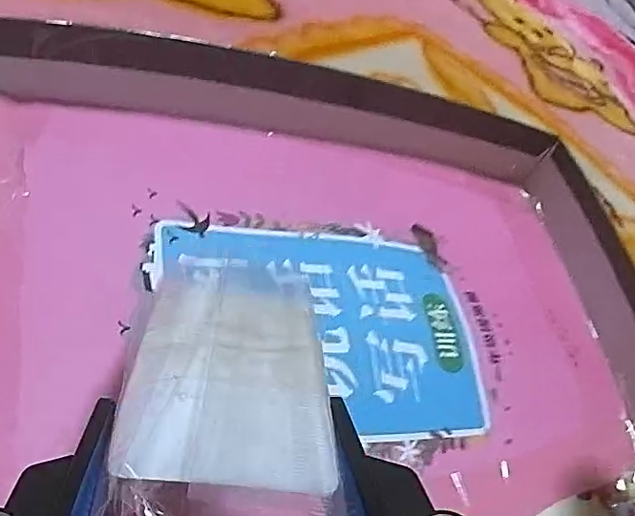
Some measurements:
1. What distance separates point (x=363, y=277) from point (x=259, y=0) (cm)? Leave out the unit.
20.7
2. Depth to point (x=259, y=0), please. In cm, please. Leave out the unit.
33.9
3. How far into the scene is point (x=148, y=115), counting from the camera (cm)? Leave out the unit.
23.7
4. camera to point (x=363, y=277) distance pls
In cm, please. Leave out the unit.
22.7
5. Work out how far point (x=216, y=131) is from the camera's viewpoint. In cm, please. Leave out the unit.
24.8
